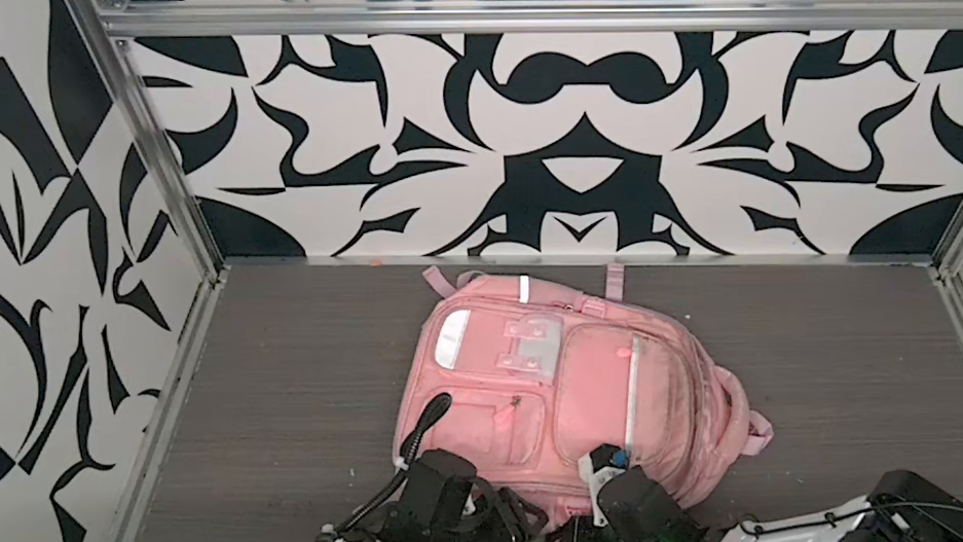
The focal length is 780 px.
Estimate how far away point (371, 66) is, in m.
1.03
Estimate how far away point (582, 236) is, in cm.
125.9
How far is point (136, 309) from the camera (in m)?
1.08
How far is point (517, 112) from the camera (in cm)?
108.6
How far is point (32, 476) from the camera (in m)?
0.86
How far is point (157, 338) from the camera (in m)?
1.16
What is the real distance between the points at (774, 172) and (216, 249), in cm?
89.0
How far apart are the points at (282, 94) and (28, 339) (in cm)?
44.5
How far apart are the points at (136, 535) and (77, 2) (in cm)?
64.7
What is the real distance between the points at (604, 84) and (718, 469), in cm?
53.4
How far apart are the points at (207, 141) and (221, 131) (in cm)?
3.6
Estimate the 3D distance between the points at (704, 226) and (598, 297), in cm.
22.6
